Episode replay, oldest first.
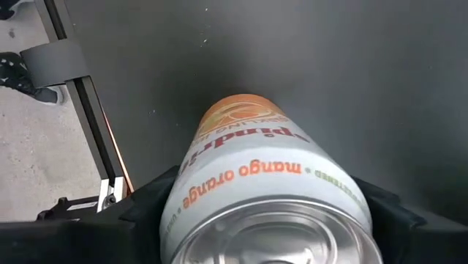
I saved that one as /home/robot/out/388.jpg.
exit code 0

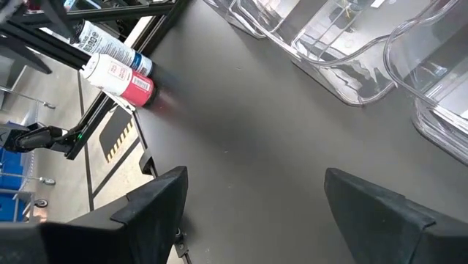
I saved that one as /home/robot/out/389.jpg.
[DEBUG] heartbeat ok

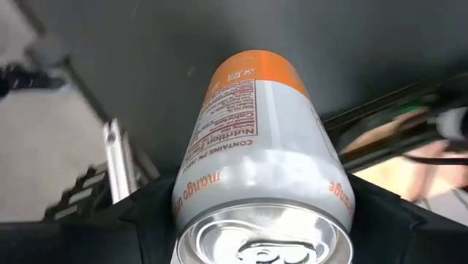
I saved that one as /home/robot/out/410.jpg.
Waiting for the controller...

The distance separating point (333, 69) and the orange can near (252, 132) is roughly 8.5 inches.
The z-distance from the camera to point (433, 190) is 13.2 inches.
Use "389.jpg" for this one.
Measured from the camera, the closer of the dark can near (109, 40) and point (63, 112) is the dark can near (109, 40).
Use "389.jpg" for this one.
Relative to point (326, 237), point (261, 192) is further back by 2.2 inches.
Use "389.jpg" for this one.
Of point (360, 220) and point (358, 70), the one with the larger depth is point (358, 70).
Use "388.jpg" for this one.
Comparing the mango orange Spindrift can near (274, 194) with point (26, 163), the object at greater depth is point (26, 163).
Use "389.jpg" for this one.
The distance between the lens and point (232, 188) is 12.3 inches.
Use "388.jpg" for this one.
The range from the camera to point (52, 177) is 42.1 inches.
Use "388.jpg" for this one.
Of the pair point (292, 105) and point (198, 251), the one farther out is point (292, 105).
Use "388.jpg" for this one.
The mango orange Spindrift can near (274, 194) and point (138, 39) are 5.6 inches apart.
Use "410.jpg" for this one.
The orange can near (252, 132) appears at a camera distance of 3.1 inches.
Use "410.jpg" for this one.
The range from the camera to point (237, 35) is 9.3 inches.
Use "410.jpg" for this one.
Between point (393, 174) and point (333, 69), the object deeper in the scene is point (393, 174).
